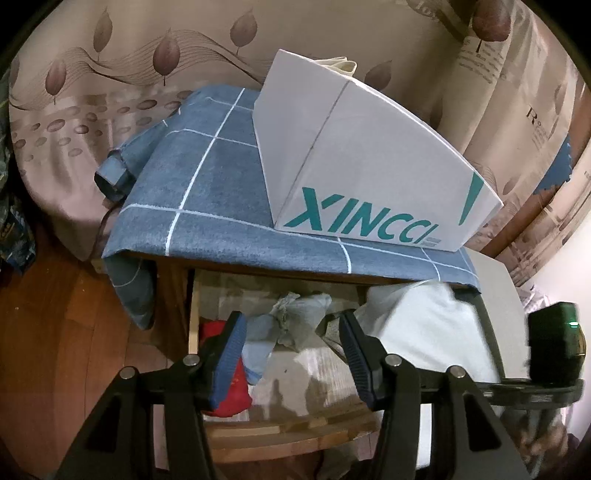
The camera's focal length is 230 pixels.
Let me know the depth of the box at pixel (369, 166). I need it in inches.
5.0
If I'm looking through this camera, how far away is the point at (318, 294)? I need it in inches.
15.2
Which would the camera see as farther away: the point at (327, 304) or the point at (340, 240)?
point at (327, 304)
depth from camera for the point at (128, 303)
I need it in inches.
8.3
